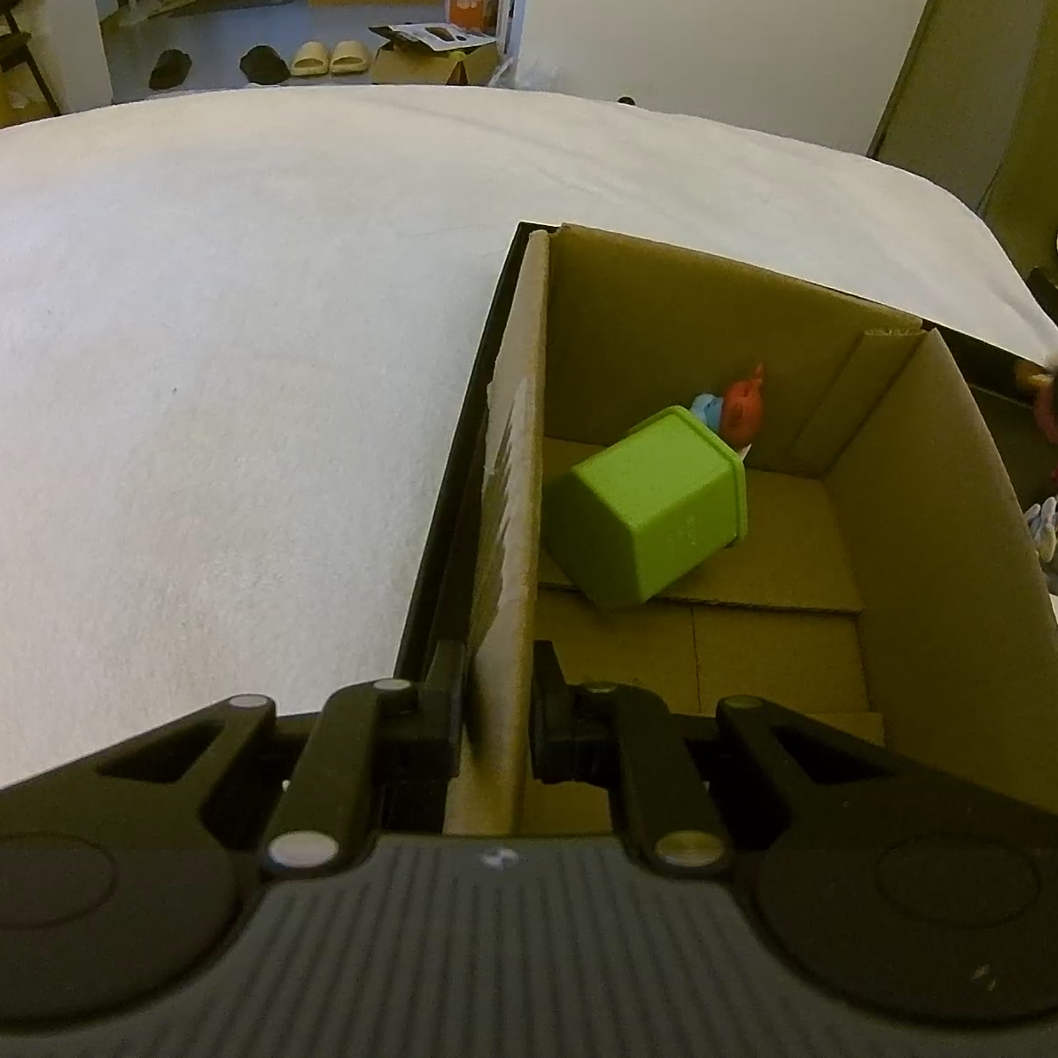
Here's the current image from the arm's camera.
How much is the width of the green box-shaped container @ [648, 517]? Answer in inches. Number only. 1.9
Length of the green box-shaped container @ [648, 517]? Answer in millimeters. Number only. 69
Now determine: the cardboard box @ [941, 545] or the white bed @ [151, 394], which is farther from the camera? white bed
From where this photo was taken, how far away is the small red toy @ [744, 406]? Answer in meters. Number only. 0.217
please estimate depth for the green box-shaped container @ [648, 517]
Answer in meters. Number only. 0.189
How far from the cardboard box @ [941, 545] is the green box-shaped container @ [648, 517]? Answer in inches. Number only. 4.2
